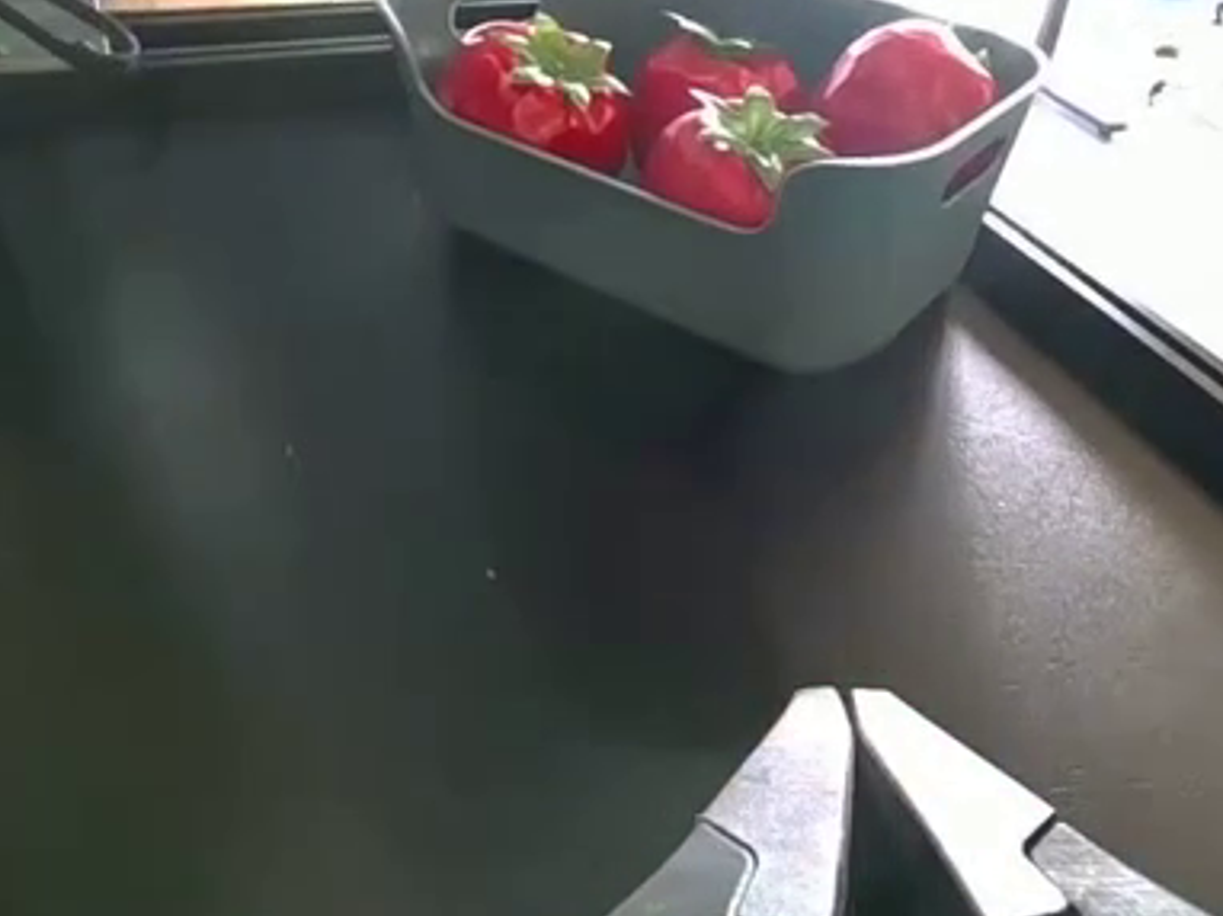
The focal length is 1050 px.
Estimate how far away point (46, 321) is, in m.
0.327
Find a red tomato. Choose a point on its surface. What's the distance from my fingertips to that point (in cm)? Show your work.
Where the fingertips would meet: at (862, 736), depth ≈ 10.9 cm
Red tomato: at (533, 88), depth ≈ 34.5 cm
Ahead = object depth − fingertip depth = 34.5 − 10.9 = 23.6 cm
Right of the fingertips ≈ -8.7 cm
Down from the fingertips ≈ -17.5 cm
Straight-line distance = √(ahead² + right² + down²) = √(23.6² + (-8.7)² + (-17.5)²) = 30.6 cm
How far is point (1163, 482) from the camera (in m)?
0.326
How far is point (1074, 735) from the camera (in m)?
0.248
